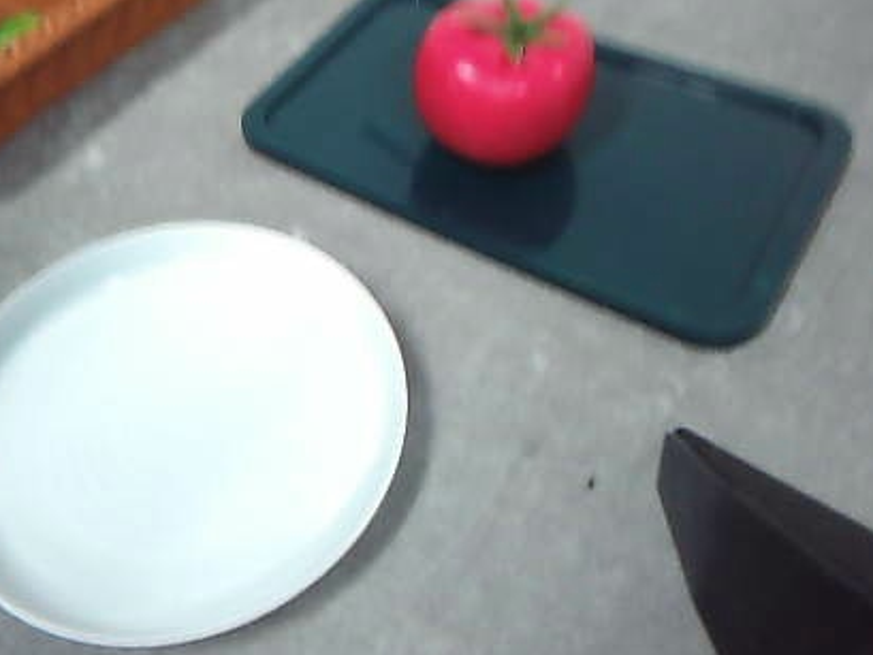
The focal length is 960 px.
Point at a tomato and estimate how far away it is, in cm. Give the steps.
Position in the image: (506, 80)
Edge pixels: (420, 44), (581, 112)
Size in the image = sqrt((581 - 420)**2 + (112 - 44)**2) = 175 px
Real size ~ 7.9 cm
Depth = focal length * real size / size in the image = 960 * 7.9 / 175 = 43.3 cm
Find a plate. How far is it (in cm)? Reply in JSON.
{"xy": [169, 425], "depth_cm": 38.4}
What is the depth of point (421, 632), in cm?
32.7
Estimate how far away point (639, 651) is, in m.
0.317
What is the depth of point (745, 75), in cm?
50.1
